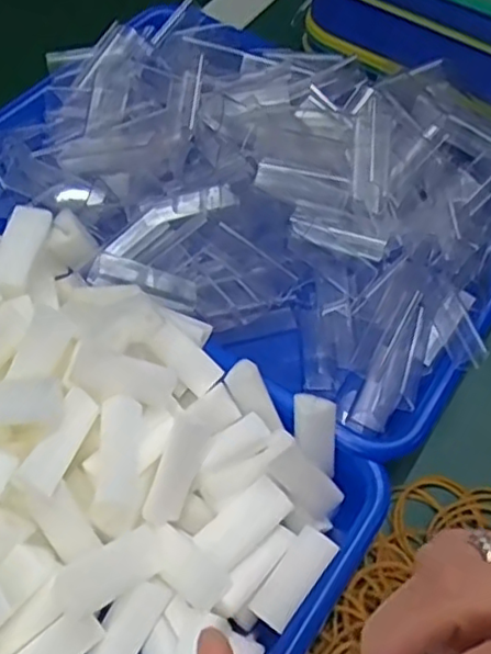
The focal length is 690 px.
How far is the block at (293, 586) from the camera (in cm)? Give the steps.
Endpoints: (323, 534), (262, 622)
True size: about 4.7 cm
Size in the image = sqrt((323 - 262)^2 + (622 - 534)^2) = 107 px
Depth = focal length * true size / size in the image = 690 * 4.7 / 107 = 30.3 cm
